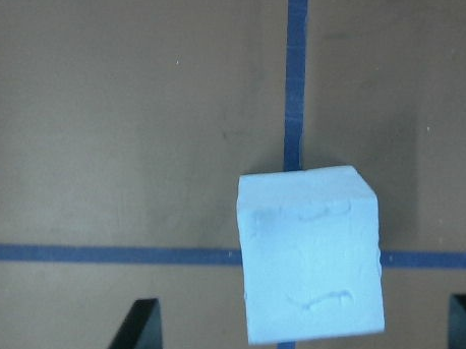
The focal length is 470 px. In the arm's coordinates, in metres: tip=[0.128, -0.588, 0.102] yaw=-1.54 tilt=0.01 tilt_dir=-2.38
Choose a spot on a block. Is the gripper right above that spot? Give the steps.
Block: at (309, 254)
Spot straight below the gripper: (294, 264)
Gap right in the picture ≈ 0.006 m
Gap up in the picture ≈ 0.005 m
Picture right, in the arm's axes = (cos(yaw), sin(yaw)) = (cos(-1.54), sin(-1.54)) = (0.031, -1.000)
Picture up, in the arm's axes = (-sin(yaw), cos(yaw)) = (1.000, 0.031)
Move = gap right × picture right + gap up × picture up = 0.006 × (0.031, -1.000) + 0.005 × (1.000, 0.031) = (0.005, -0.006) m
Goal = tip + move = (0.128, -0.588) + (0.005, -0.006) = (0.133, -0.594) m
Length of the move = √(0.005² + (-0.006)²) = 0.008 m
Lined up (within 0.02 m)? 0.008 < 0.02, so yes
